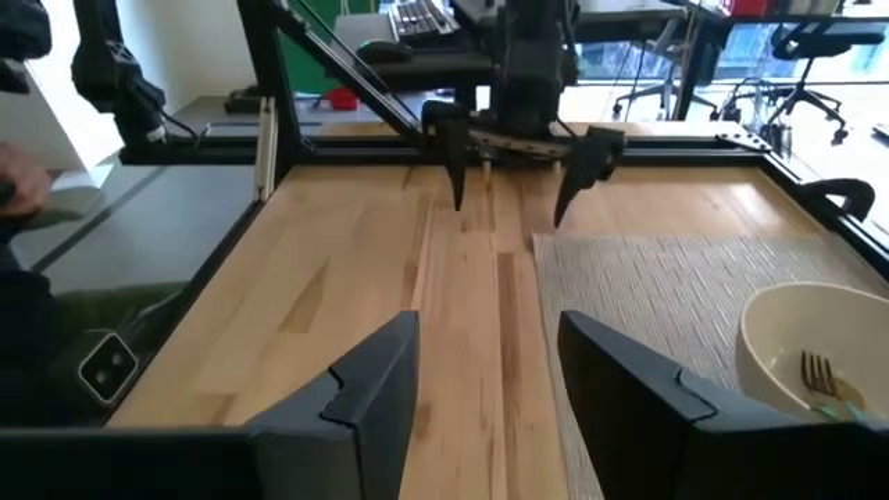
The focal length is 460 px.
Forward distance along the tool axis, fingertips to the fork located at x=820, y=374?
Approximately 8.1 in
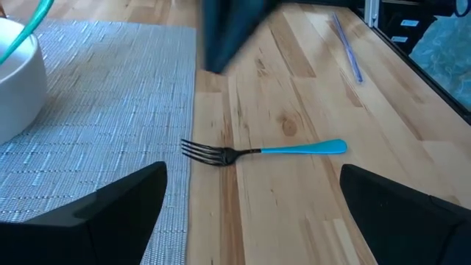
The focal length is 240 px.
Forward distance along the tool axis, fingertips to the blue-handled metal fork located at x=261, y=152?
Approximately 4.9 in
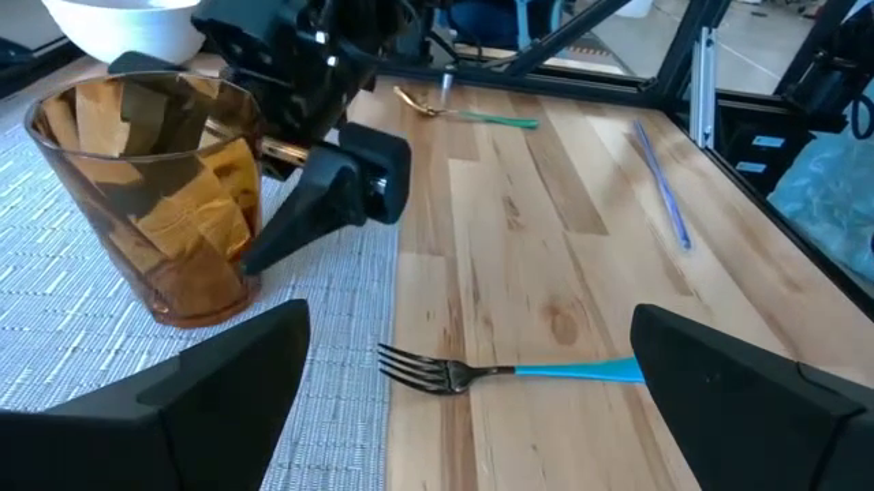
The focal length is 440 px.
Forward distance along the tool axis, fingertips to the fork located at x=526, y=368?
Approximately 4.6 in
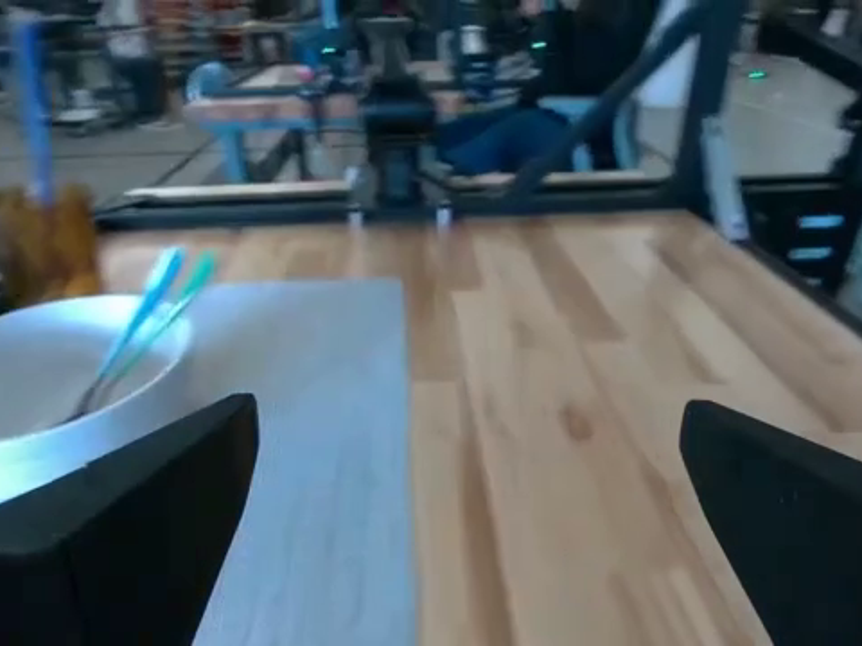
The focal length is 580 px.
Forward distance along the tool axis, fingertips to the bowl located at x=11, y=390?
Approximately 10.1 in
